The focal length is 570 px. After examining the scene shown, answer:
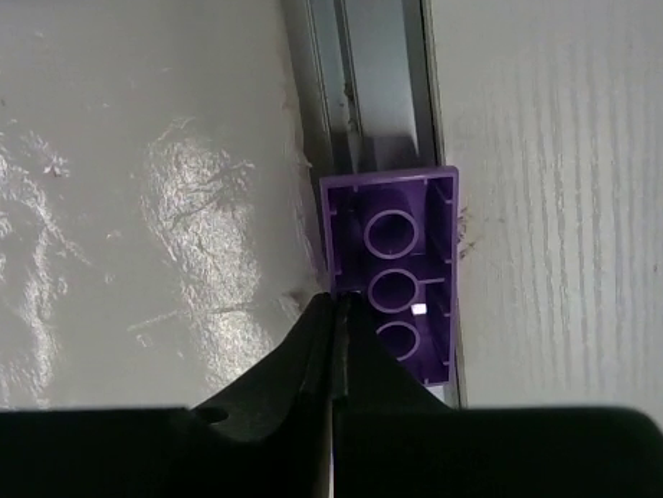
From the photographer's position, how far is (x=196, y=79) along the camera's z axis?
138 millimetres

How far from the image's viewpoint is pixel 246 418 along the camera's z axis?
0.244ft

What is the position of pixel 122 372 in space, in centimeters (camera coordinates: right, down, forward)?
(-6.0, 3.6, 16.9)

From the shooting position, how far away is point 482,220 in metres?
0.146

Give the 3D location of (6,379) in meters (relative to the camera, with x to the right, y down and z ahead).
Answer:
(-0.097, 0.039, 0.174)

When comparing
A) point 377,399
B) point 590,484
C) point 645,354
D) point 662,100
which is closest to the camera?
point 590,484

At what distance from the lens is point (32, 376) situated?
172mm

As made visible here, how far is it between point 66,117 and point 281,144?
0.178 ft

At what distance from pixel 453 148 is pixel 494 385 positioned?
7.0 centimetres

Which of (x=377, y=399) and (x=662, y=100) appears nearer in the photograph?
(x=377, y=399)

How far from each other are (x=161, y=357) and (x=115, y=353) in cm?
1.4

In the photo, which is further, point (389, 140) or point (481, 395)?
point (481, 395)

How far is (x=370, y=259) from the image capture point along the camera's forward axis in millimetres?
138

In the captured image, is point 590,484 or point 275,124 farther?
point 275,124

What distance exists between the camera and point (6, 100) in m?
0.144

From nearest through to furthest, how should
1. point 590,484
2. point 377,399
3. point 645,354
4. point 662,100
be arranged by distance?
1. point 590,484
2. point 377,399
3. point 662,100
4. point 645,354

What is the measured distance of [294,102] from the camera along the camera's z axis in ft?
0.455

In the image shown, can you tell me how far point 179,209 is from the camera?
0.150 metres

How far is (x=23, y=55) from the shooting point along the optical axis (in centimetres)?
14.0

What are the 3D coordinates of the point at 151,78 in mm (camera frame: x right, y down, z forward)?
(-43, -41, 138)

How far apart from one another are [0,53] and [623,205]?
0.523 ft

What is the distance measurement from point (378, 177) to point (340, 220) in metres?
0.016

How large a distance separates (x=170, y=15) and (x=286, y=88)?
32mm
